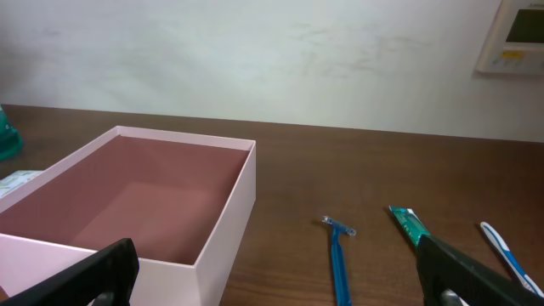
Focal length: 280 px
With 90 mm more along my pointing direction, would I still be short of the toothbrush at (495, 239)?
Yes.
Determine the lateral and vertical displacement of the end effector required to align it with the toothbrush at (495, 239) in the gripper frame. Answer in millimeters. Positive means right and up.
(+267, -157)
